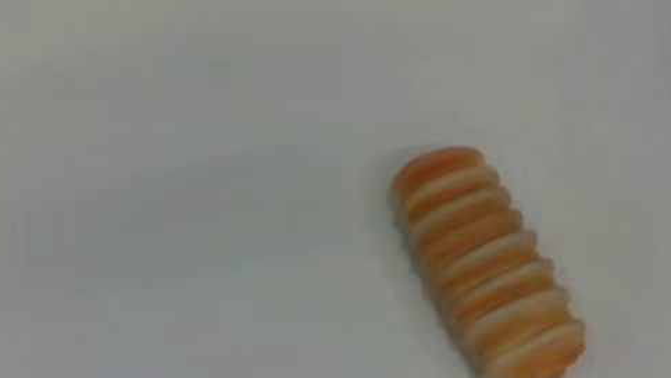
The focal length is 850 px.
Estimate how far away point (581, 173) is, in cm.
52.6
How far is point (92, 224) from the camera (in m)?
0.528
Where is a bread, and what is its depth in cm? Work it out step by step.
Location: (500, 299)
Endpoints: (435, 297), (535, 242)
Size in the image = √((535 − 435)² + (297 − 242)²) = 114 px
Physical size ≈ 6.2 cm
Distance = focal length × physical size ÷ size in the image = 850 × 6.2 ÷ 114 = 46.2 cm
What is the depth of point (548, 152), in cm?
53.2
